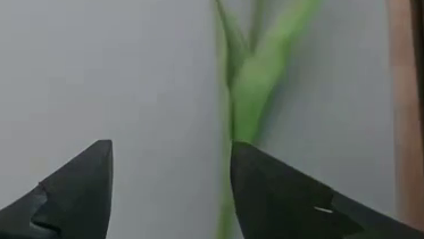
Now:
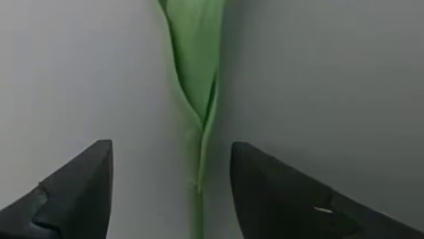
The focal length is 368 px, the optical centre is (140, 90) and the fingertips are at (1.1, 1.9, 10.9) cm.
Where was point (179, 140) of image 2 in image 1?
[220, 175]
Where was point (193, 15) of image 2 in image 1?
[248, 100]
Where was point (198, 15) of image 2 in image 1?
[251, 99]
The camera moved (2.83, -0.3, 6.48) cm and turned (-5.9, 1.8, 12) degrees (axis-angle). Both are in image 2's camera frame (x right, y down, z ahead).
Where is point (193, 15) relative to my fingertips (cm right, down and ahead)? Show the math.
Match in image 1: (248, 100)
Lens distortion: small
With the camera's turn undone = (248, 100) rotated by (5.9, -1.8, -12) degrees = (232, 41)
Disparity in x = 232 - 193 = 39 px
Pixels from centre = 232 - 140 = 92 px
Depth = (focal length * move right - pixels from centre * move ahead) / disparity = (368 * 2.83 - 92 * 6.48) / 39 = (1041.44 - 596.16) / 39 = 445.28 / 39 = 11.4 cm
Right of the camera = (x - centre x) * depth / focal length = (193 - 140) * 11.4 / 368 = 1.6 cm
Down from the camera = (y - centre y) * depth / focal length = (15 - 90) * 11.4 / 368 = -2.3 cm
Offset = (right, down, depth) - fingertips = (1.6, -2.3, 11.4) - (1.1, 1.9, 10.9) = (0.5, -4.2, 0.5) cm
Would the fingertips close on that exact spot? no
